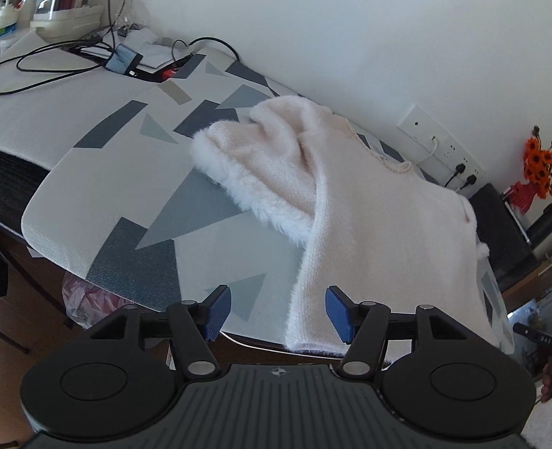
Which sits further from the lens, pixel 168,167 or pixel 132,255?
pixel 168,167
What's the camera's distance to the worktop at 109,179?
roughly 0.220 meters
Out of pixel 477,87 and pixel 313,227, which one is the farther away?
pixel 477,87
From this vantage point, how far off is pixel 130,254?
roughly 0.194 meters
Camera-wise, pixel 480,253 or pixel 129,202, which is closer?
pixel 129,202
